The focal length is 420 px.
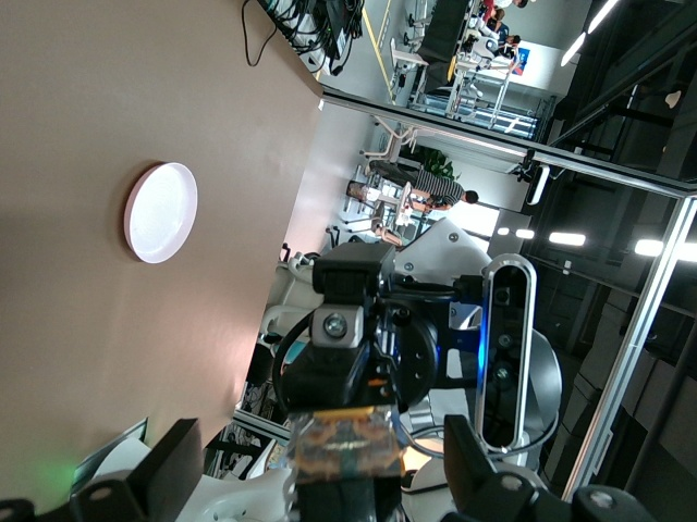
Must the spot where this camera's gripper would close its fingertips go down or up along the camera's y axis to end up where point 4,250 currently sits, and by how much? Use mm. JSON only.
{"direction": "up", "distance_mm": 80}

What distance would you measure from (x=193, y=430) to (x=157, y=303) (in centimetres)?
78.2

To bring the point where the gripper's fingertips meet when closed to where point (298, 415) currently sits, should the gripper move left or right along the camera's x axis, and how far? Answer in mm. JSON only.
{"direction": "left", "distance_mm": 22}

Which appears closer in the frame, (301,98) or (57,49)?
(57,49)

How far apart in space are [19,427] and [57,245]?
27.8 centimetres

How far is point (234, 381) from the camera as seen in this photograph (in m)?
1.452

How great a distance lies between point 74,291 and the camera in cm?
62.4

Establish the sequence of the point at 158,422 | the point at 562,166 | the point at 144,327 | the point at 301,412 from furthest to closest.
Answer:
the point at 562,166 → the point at 158,422 → the point at 144,327 → the point at 301,412

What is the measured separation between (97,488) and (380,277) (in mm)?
215

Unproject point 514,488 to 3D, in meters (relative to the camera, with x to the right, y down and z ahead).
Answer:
(0.039, 0.054, 0.102)

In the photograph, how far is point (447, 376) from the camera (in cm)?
33.4

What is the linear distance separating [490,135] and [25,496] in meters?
1.324

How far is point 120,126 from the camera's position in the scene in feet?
2.010

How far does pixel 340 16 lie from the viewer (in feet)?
3.826

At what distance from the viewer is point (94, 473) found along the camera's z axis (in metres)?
0.813

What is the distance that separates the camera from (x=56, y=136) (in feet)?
1.704

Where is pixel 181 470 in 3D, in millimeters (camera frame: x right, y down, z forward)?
(-54, 65, 133)

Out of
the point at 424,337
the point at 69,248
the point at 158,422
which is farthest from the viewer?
the point at 158,422

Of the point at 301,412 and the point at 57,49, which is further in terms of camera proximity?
the point at 57,49

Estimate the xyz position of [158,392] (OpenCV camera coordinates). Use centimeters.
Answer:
(-44.4, 29.0, 96.3)

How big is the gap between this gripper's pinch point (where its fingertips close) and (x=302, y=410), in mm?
96

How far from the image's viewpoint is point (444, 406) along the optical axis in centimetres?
33.9

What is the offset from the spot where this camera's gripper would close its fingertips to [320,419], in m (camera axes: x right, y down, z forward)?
(-0.008, 0.028, 0.083)

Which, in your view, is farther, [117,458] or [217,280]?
[217,280]

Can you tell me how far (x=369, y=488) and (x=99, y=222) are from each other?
1.926 feet

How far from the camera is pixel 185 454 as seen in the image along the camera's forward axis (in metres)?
0.136

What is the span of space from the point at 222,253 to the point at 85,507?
3.285 ft
